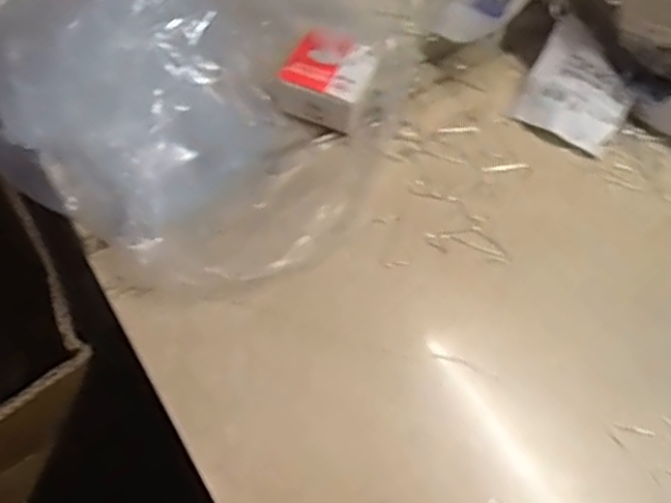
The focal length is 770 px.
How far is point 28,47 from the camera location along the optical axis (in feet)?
1.563

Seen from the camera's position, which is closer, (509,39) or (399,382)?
(399,382)

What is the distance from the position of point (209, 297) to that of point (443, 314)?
130mm

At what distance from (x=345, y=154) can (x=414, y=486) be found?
20.5 centimetres

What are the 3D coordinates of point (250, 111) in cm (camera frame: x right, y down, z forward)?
(-4.9, -8.1, 44.3)

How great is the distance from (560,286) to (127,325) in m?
0.246

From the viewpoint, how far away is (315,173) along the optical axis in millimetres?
473

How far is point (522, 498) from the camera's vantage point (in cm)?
38.2

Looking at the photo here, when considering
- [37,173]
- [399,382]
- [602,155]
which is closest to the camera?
[399,382]

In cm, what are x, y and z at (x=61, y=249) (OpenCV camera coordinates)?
(-28.5, -0.2, 80.3)

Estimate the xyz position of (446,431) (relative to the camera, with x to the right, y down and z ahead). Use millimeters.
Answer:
(57, 91, 394)

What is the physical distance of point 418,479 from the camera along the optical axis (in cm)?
38.2

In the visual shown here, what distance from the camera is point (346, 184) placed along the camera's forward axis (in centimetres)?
46.3

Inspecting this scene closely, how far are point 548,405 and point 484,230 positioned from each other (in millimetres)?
112

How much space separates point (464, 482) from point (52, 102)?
31.3 centimetres

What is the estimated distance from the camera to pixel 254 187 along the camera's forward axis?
46.9cm

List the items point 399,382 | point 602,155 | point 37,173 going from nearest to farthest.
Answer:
point 399,382 < point 37,173 < point 602,155

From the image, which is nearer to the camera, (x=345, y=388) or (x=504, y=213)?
(x=345, y=388)

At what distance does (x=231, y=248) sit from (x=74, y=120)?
0.119 meters

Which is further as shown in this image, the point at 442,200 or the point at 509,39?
the point at 509,39

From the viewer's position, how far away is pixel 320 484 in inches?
15.02

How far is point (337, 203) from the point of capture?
0.454 metres

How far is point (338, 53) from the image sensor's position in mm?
487
